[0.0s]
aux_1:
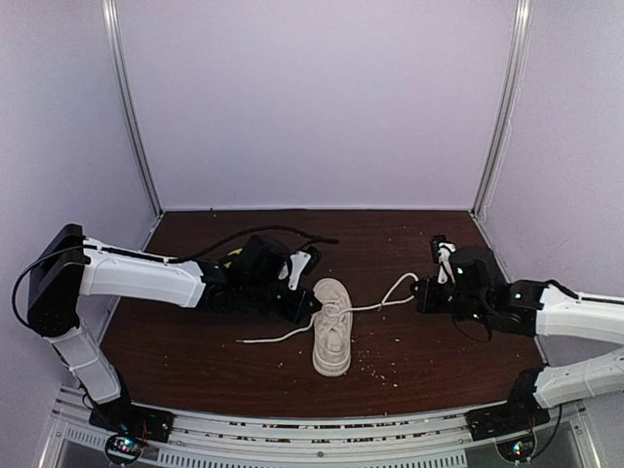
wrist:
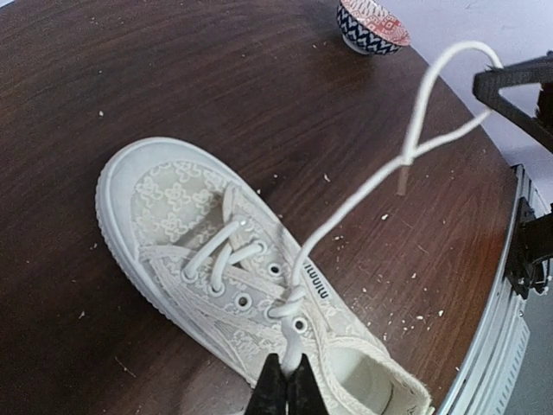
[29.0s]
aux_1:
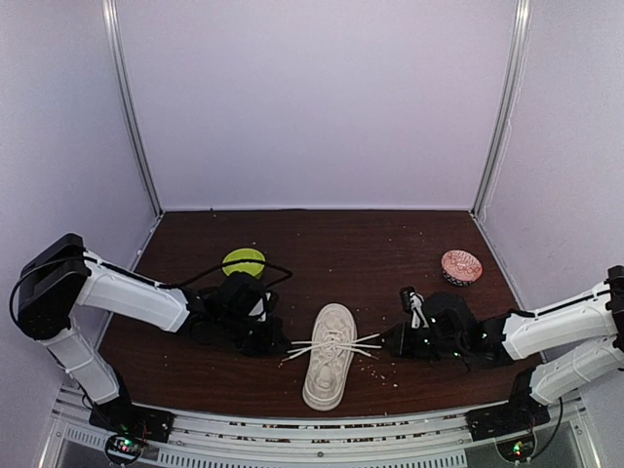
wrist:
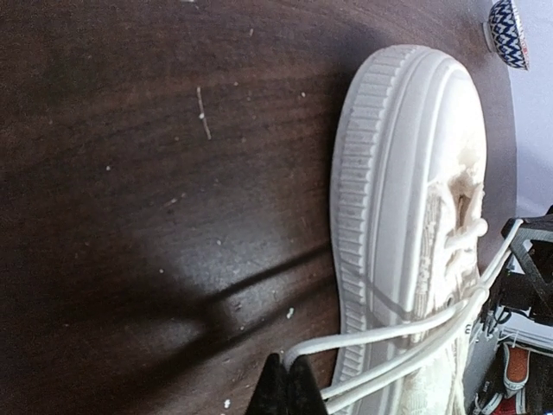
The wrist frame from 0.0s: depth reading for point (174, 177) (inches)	6.3
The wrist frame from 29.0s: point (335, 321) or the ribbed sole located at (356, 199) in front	ribbed sole located at (356, 199)
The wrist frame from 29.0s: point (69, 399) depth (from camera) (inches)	2.7
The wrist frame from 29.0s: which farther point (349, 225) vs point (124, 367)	point (349, 225)
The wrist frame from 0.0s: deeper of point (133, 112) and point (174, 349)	point (133, 112)
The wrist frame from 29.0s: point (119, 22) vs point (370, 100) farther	point (370, 100)
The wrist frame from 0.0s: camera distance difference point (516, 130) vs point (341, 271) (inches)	7.9
